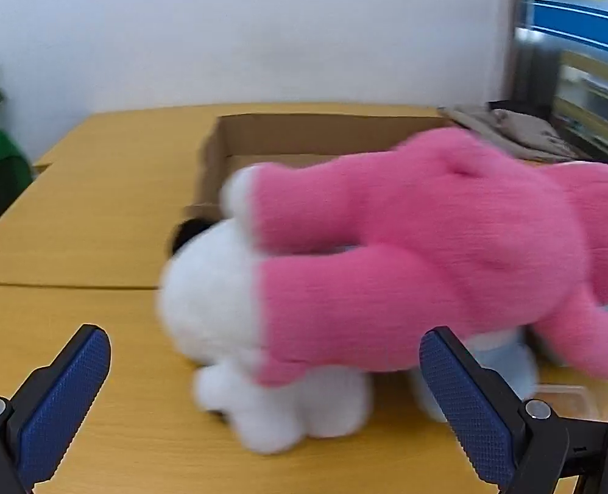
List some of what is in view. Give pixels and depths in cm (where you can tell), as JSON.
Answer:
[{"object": "white plush", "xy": [216, 286]}, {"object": "desk", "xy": [76, 237], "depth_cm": 43.8}]

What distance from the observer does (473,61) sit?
3.426 ft

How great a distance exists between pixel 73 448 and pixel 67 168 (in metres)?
0.58

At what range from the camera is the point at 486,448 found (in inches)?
2.77

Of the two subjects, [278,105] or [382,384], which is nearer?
[382,384]

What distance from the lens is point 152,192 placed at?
1.804 feet

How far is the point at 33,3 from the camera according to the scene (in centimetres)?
68.6

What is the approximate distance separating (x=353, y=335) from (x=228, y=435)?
14.8 centimetres

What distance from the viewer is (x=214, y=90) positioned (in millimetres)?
976

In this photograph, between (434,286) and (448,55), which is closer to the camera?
(434,286)

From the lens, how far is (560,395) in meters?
0.28

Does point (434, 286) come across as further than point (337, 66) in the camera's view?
No

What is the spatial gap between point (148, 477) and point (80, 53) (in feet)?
3.48

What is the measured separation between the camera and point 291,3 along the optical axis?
86.4cm

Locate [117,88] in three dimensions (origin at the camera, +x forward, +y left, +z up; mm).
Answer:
(909, 525, 448)

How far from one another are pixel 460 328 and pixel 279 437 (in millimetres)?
142

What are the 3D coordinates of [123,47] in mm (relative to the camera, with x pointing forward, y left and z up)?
(843, 489, 545)

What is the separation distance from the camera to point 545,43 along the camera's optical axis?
0.92 meters
